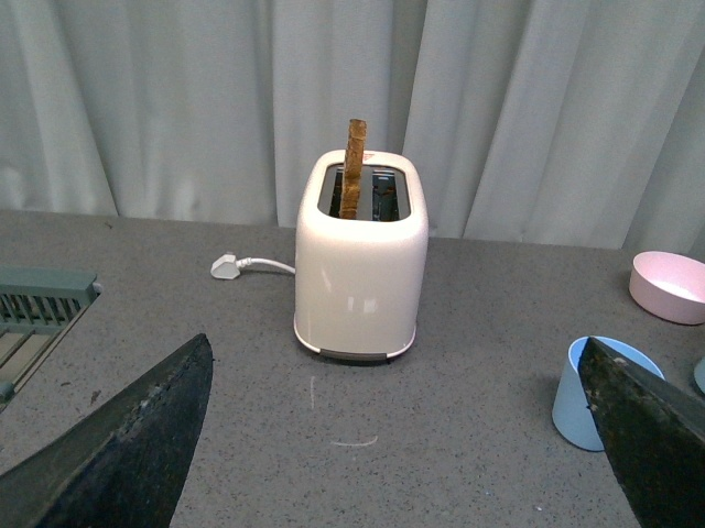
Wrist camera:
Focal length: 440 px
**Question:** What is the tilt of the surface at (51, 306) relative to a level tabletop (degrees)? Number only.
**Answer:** 89

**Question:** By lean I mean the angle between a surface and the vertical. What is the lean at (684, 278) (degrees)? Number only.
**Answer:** 41

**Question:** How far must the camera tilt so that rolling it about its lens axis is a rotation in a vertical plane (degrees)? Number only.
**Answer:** 32

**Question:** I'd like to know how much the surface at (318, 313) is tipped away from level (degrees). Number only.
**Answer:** 88

